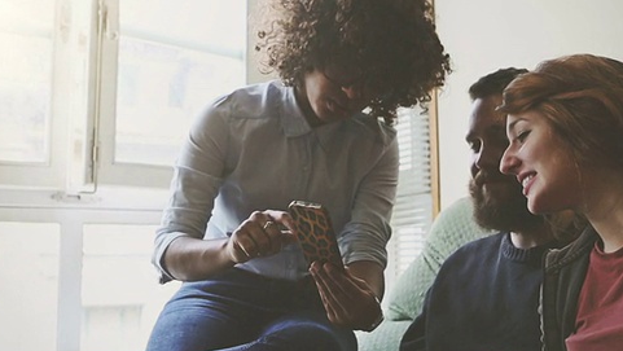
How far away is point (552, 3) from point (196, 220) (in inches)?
46.9

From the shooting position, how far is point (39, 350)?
241cm

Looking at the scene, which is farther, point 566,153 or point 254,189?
point 254,189

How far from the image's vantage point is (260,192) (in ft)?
5.36

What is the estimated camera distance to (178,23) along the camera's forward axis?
261 centimetres

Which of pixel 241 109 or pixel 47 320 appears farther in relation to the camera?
pixel 47 320

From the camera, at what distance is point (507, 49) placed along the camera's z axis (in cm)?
233

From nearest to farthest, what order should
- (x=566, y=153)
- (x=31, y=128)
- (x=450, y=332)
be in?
1. (x=566, y=153)
2. (x=450, y=332)
3. (x=31, y=128)

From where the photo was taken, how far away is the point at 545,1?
222 cm

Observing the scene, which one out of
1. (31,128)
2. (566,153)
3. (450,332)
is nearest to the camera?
(566,153)

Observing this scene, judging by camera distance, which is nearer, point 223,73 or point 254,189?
point 254,189

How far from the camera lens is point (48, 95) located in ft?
7.78

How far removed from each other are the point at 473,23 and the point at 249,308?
132 centimetres

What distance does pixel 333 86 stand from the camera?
1.58 m

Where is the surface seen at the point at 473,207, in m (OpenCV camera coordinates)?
(0.32, 0.06, 1.62)

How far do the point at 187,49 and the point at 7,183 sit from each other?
2.35 ft

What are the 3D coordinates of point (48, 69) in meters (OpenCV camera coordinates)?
(-0.77, -0.31, 2.37)

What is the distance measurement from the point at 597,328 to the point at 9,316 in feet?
5.82

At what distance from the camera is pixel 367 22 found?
160 centimetres

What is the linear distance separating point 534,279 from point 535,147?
13.0 inches

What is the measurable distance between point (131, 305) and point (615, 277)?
5.83 feet

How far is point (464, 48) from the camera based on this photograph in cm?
250

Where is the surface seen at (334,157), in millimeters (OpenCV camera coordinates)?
(48, -38, 1693)
